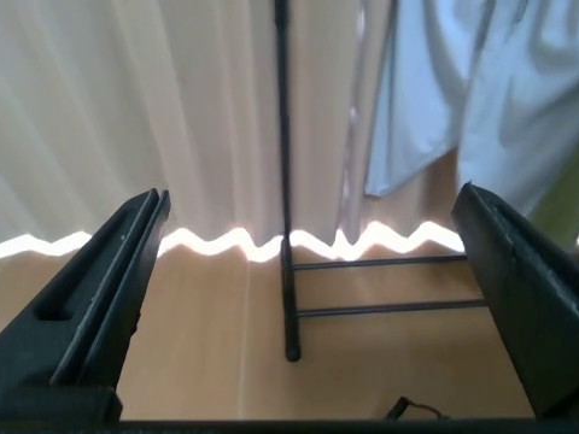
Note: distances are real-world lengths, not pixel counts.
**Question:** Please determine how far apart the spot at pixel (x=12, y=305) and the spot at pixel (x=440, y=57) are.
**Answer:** approximately 54.7 inches

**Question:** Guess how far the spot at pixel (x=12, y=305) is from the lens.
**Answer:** approximately 48.0 inches

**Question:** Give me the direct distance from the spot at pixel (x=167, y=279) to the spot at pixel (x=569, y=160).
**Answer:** approximately 42.7 inches

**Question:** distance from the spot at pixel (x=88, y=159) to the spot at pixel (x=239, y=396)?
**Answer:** approximately 28.9 inches

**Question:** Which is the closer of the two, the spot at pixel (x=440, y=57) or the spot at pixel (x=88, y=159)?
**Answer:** the spot at pixel (x=440, y=57)

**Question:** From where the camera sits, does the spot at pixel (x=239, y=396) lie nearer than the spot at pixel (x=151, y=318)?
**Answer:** yes

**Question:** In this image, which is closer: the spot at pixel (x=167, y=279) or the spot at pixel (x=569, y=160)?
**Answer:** the spot at pixel (x=569, y=160)

